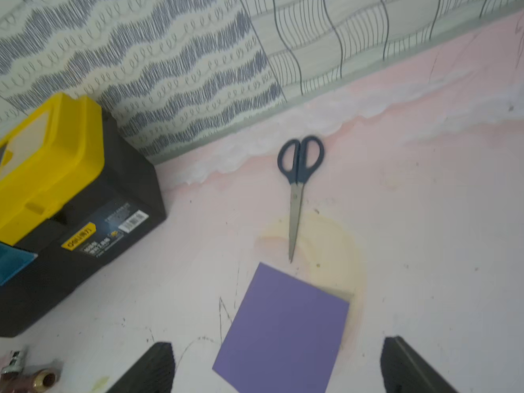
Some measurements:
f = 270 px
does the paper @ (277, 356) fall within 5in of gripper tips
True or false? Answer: False.
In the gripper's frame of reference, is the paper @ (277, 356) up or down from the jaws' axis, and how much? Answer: 6.5in down.
